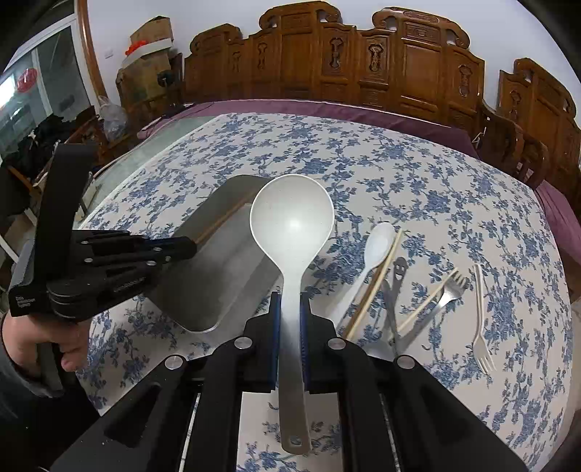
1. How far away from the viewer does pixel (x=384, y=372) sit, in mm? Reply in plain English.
The camera is separated from pixel (x=384, y=372) by 67 millimetres.
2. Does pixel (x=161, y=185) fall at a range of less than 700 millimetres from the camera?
yes
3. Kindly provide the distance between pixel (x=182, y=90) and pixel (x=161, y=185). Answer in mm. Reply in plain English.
Measured point to point, pixel (x=182, y=90) and pixel (x=161, y=185) are 1673 millimetres apart.
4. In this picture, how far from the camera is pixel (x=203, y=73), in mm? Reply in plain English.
The depth of pixel (x=203, y=73) is 1272 millimetres.
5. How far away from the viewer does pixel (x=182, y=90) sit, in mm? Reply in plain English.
Pixel (x=182, y=90) is at a depth of 1416 millimetres.
